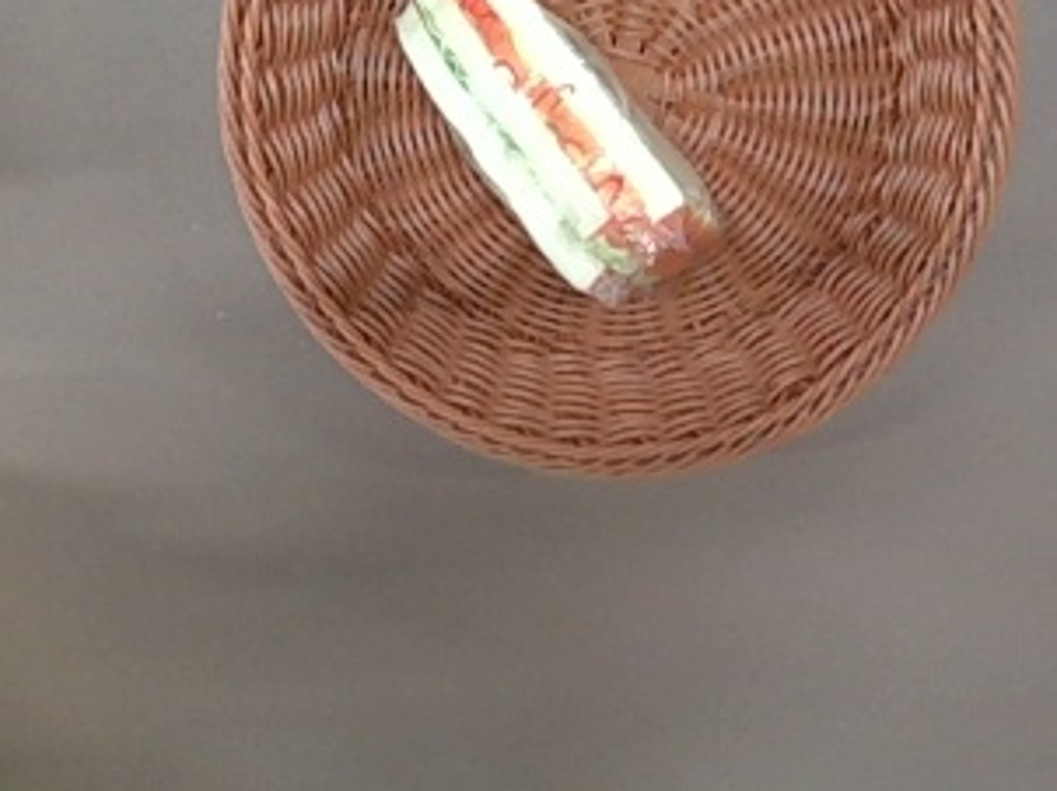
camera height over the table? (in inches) ~22.3 in
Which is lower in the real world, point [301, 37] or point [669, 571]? Point [669, 571]
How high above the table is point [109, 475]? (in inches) ~0.0 in
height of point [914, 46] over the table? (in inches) ~0.9 in
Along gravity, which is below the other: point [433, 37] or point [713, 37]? Point [713, 37]
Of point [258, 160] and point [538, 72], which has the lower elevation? Point [258, 160]
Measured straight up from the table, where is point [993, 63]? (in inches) ~2.3 in
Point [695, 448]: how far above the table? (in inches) ~2.1 in
